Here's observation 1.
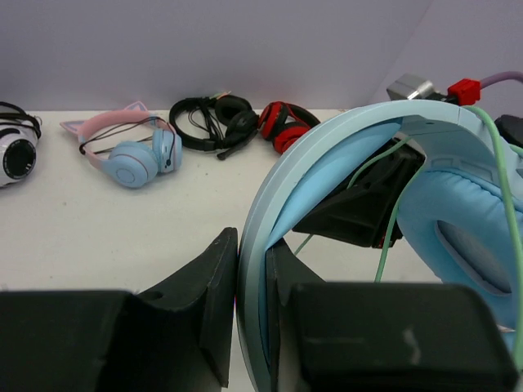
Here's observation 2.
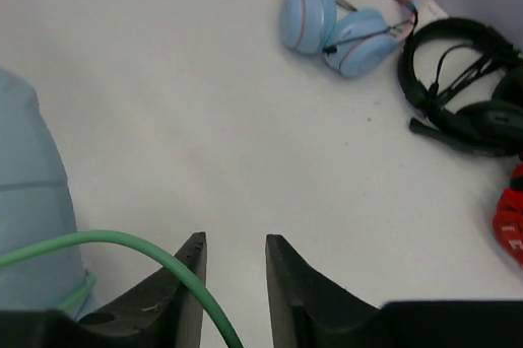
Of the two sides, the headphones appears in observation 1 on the left.
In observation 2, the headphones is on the right.
